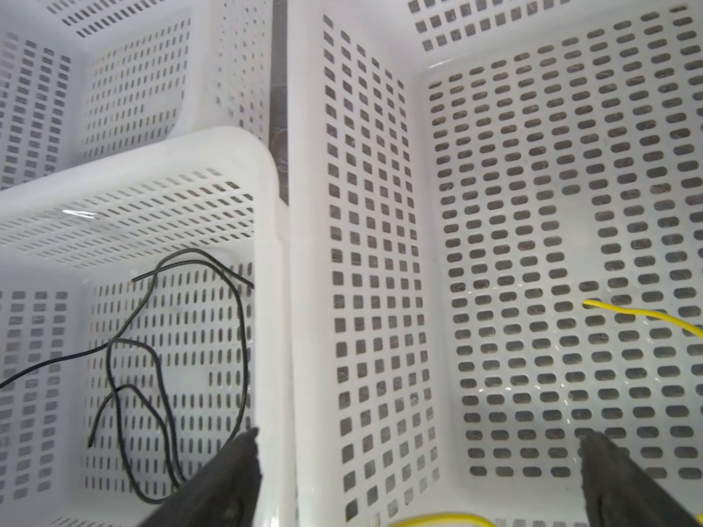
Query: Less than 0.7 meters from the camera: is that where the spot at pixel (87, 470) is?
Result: yes
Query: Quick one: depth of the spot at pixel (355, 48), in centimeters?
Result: 21.4 centimeters
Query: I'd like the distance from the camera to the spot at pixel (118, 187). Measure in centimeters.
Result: 24.9 centimeters
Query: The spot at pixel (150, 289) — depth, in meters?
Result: 0.362 meters
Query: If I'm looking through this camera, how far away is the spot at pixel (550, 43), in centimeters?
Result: 21.8 centimeters
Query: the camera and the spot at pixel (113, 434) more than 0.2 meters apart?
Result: yes
